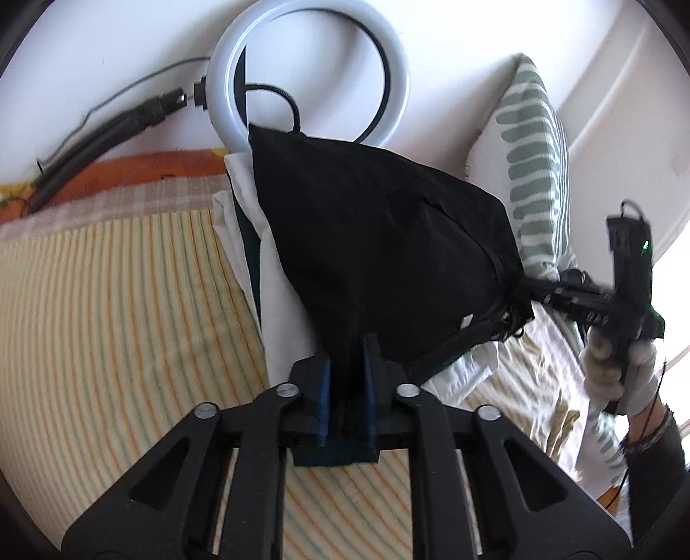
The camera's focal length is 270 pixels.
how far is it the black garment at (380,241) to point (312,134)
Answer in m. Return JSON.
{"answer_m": 0.267}
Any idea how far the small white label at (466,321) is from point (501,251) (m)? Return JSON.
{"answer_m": 0.101}
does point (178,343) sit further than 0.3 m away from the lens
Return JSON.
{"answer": false}
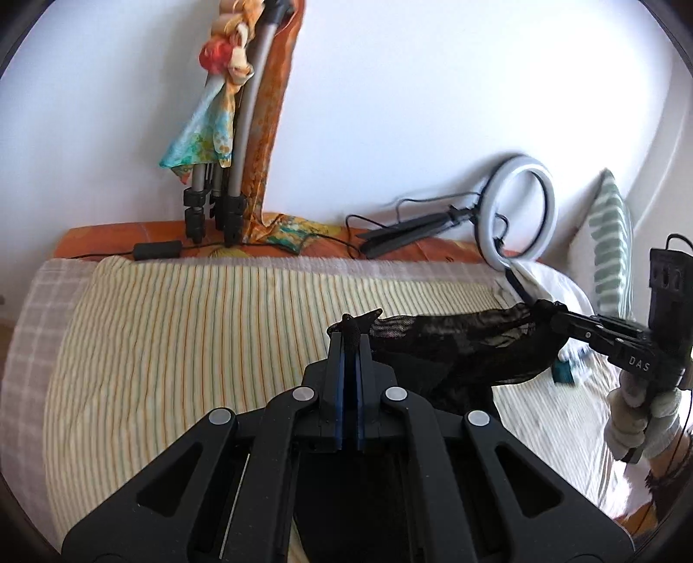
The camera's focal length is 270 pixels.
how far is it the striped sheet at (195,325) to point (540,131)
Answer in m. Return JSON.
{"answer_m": 0.632}
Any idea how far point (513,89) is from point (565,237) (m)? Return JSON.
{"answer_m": 0.622}
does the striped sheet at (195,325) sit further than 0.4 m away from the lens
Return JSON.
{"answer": false}
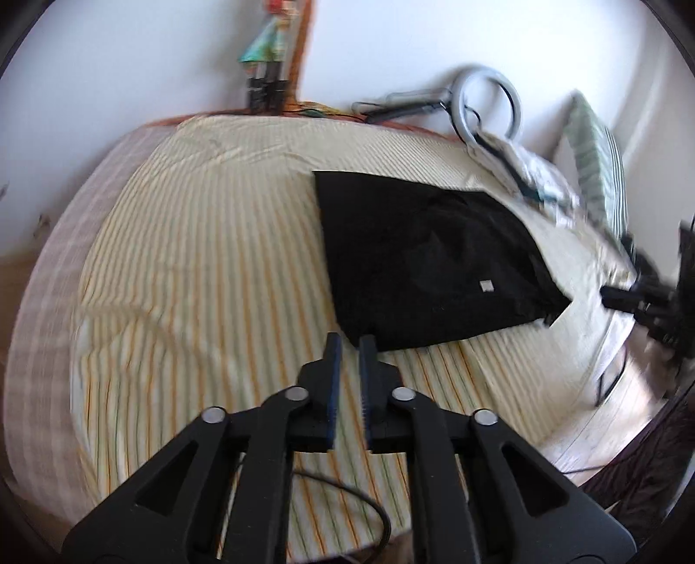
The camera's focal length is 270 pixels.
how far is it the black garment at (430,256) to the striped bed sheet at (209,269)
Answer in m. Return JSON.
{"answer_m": 0.160}
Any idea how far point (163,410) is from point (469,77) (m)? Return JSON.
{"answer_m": 0.762}
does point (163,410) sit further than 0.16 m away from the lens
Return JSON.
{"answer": false}
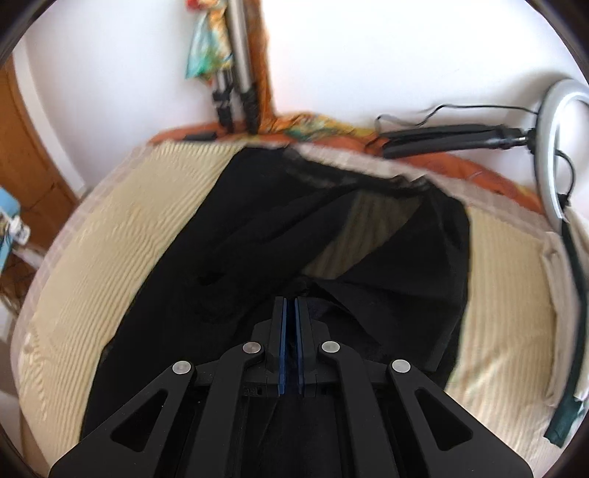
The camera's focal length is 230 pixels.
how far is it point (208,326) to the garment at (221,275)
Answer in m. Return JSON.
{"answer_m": 0.038}
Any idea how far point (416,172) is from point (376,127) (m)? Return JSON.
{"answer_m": 0.099}
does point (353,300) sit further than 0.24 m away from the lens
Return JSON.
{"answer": false}
